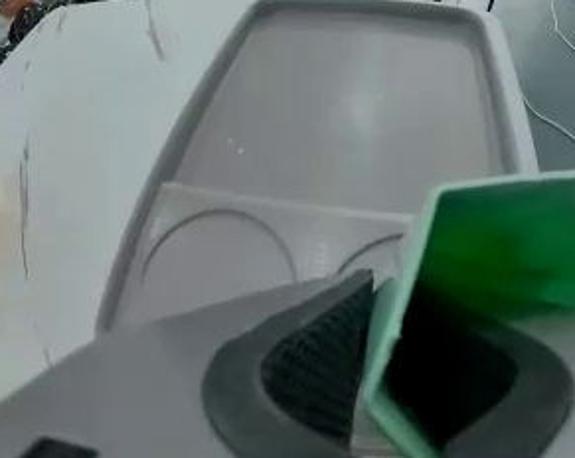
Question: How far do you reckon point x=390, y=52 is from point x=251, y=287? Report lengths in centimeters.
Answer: 19.6 cm

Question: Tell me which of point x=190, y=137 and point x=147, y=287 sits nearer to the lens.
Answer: point x=147, y=287

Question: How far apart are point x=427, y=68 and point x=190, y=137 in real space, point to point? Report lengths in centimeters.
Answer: 18.6 cm

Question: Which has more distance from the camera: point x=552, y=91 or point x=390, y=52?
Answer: point x=552, y=91

